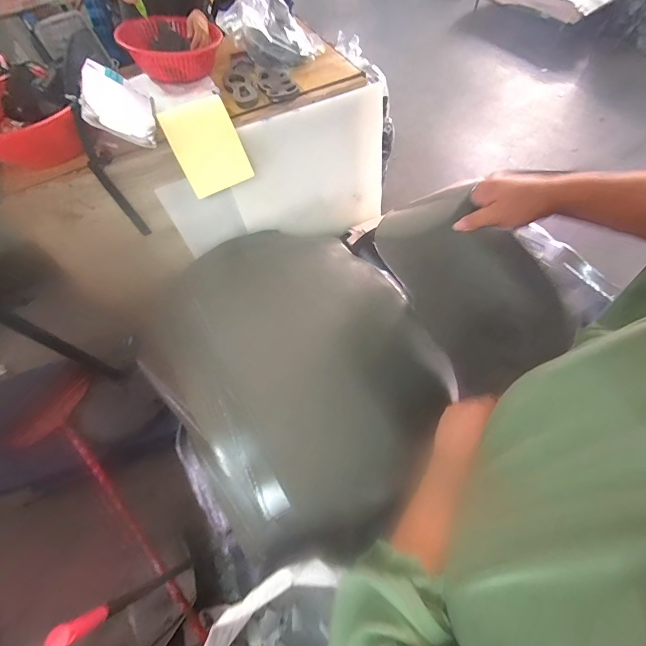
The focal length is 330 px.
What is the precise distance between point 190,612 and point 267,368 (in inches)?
27.50

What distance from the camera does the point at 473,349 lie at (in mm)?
930

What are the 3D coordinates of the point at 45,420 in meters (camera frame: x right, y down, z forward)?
(-1.039, 0.364, 1.230)

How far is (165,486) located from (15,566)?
56.7 centimetres

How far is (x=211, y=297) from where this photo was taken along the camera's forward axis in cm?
135.2

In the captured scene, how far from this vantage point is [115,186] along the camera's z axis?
106.4 cm

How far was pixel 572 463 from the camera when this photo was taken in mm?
209

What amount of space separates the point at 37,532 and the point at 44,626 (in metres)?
0.30

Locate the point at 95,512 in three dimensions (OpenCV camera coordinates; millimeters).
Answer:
(-880, 735, 1275)

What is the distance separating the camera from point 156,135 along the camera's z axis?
3.419 feet

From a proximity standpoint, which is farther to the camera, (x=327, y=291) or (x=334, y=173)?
(x=334, y=173)

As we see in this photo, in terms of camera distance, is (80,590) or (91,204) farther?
(80,590)

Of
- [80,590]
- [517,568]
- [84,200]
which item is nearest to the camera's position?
[517,568]

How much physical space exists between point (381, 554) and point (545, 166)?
101.67 inches

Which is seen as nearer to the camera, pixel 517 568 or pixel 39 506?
pixel 517 568

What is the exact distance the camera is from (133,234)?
117.5cm

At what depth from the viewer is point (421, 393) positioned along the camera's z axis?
0.96m

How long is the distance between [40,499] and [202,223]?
1.19 meters

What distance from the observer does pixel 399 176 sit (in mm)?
1560

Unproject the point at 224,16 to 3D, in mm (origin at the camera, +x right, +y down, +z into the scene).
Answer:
(-351, -1088, 1166)

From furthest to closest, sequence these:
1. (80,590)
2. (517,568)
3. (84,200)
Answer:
(80,590)
(84,200)
(517,568)

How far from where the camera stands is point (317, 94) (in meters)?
1.15

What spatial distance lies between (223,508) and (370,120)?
53.63 inches
